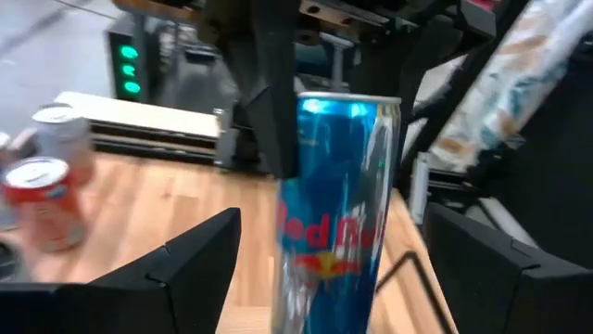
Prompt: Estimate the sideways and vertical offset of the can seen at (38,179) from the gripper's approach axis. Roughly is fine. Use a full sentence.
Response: Aligning the claw with the can seen at (38,179) in the gripper's frame takes 310mm left and 72mm down.

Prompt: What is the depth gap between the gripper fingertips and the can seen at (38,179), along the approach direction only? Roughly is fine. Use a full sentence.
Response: Only counting the approach direction, the can seen at (38,179) is forward of the fingertip plane by 219mm.

